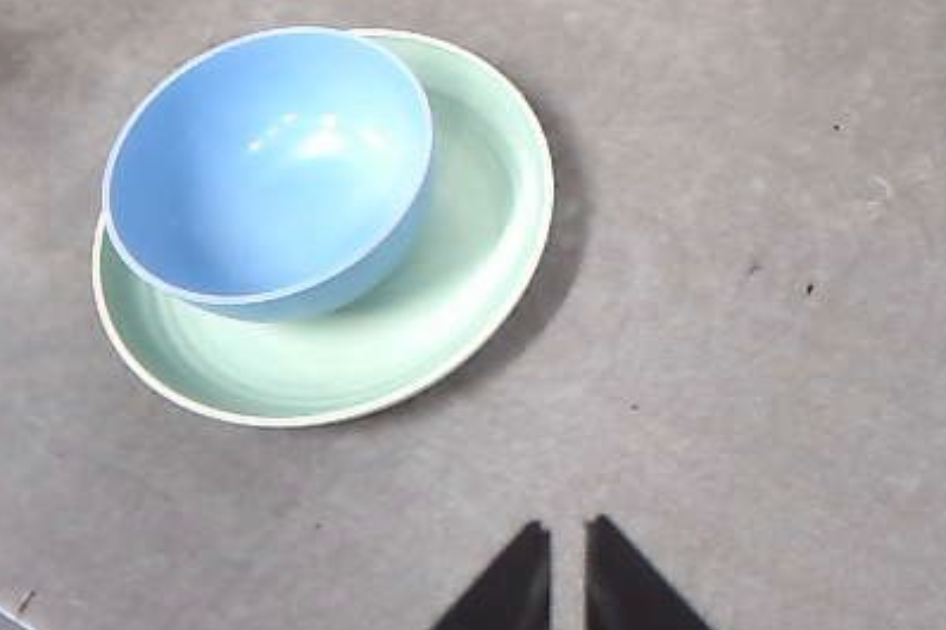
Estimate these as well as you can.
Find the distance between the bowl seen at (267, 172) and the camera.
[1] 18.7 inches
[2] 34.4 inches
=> 1
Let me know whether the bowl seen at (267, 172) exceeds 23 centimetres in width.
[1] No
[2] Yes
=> 1
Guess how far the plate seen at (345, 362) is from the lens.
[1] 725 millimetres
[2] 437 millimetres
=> 2
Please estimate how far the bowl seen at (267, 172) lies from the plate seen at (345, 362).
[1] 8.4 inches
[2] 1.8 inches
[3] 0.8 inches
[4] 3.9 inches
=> 4
